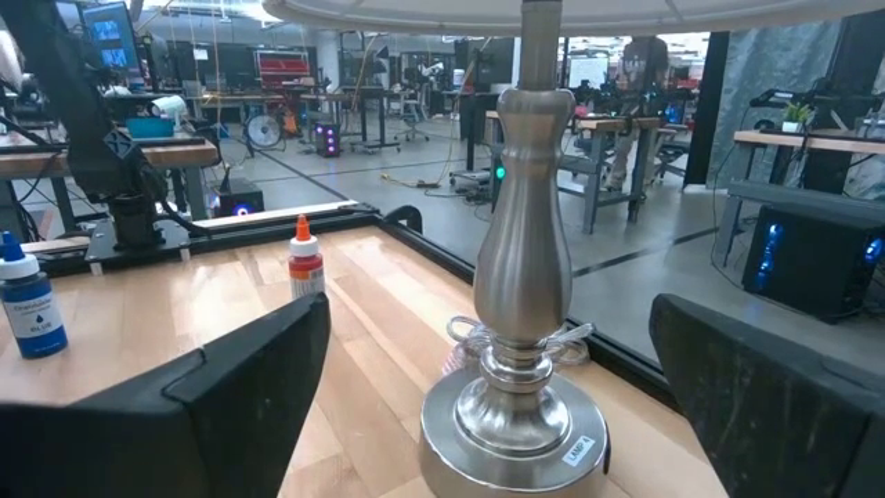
(1) Compute the distance along the gripper's forward axis from the finger tips to the red bottle located at (306, 257).
A) 326 mm
B) 70 mm
C) 195 mm
D) 116 mm
Solution: A)
(2) distance left right from fingers to the red bottle located at (306, 257)?
A) left: 148 mm
B) right: 148 mm
Solution: A)
